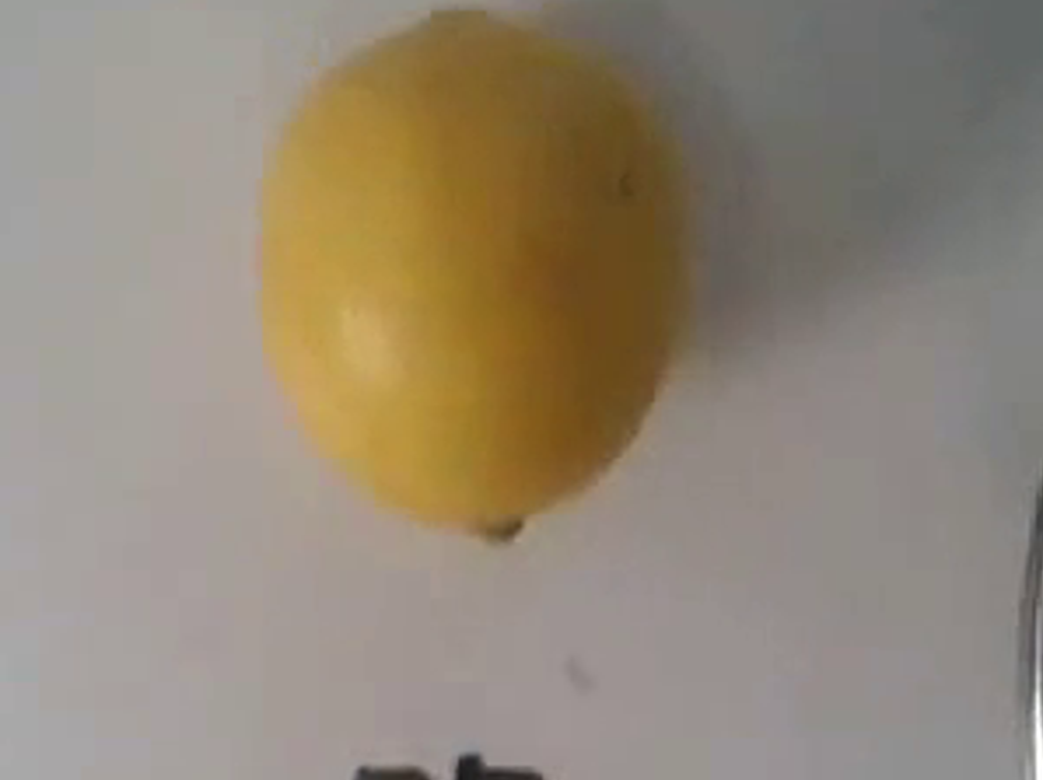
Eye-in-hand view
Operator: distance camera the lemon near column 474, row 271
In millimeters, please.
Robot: The camera sees the lemon near column 474, row 271 at a depth of 206 mm.
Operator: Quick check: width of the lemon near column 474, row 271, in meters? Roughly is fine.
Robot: To grasp the lemon near column 474, row 271, the gripper must open about 0.05 m.
